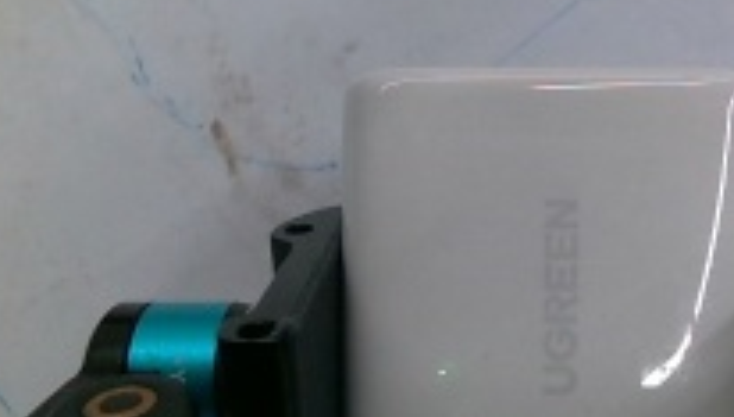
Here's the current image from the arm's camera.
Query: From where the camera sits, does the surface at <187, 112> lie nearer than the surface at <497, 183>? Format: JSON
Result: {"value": false}
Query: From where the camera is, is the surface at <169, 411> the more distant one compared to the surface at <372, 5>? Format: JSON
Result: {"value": false}
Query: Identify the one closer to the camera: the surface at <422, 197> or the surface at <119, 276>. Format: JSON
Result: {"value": "surface at <422, 197>"}
